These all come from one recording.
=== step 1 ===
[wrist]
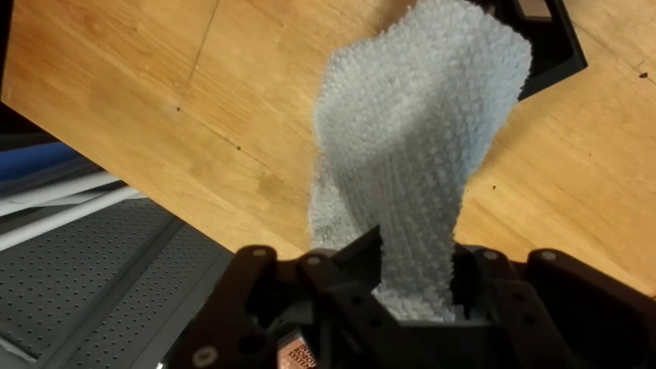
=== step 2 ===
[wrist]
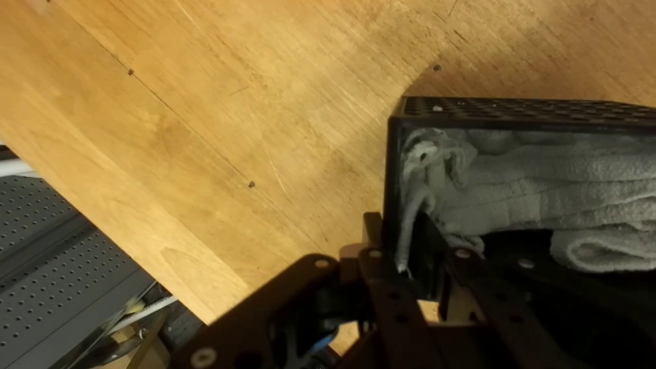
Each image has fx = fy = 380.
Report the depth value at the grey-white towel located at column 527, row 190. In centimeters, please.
The camera is 18.4cm from the grey-white towel located at column 527, row 190.
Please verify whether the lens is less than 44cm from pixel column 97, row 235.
no
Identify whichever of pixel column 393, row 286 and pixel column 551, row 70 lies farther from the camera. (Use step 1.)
The more distant is pixel column 551, row 70.
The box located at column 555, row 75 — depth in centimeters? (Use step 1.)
It's roughly 23.9cm from the lens.
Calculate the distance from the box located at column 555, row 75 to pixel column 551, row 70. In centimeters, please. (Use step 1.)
Somewhere around 0.4cm.
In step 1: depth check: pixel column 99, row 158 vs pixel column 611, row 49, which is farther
Looks like pixel column 99, row 158.
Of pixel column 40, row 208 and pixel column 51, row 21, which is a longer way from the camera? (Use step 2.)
Pixel column 40, row 208 is farther.
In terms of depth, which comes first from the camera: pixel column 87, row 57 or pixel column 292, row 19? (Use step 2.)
The nearer one is pixel column 292, row 19.
